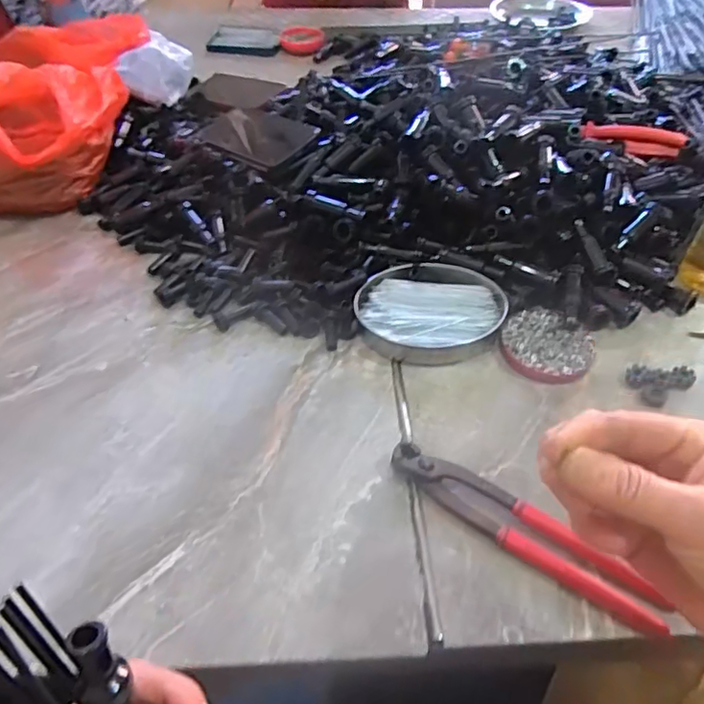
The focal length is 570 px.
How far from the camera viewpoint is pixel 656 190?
1.988ft

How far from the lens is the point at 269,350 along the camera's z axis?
0.519 meters

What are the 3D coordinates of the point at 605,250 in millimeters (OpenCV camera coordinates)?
(247, -98, 556)

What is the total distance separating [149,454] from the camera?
43.7 cm

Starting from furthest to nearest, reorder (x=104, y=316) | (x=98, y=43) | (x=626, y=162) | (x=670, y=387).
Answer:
1. (x=98, y=43)
2. (x=626, y=162)
3. (x=104, y=316)
4. (x=670, y=387)

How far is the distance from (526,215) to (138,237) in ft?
1.287

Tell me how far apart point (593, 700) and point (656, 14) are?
3.726ft

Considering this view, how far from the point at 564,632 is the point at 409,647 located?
97 mm

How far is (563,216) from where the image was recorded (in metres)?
0.566

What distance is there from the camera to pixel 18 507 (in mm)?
406

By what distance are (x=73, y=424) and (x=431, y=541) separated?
29.2 cm

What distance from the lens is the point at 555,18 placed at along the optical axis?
107.4 cm

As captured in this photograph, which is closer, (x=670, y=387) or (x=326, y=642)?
(x=326, y=642)

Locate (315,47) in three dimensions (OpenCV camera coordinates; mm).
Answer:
(-63, -516, 970)

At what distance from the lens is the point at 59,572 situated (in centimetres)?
37.2

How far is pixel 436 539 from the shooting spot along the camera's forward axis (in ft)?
1.289

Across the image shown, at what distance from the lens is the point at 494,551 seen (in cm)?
38.9

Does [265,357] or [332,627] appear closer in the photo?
[332,627]

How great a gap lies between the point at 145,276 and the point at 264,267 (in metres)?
0.120

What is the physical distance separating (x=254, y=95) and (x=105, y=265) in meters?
0.402

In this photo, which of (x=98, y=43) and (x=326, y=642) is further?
(x=98, y=43)

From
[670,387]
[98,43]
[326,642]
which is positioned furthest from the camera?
[98,43]

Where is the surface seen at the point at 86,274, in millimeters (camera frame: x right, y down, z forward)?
(-268, -78, 578)
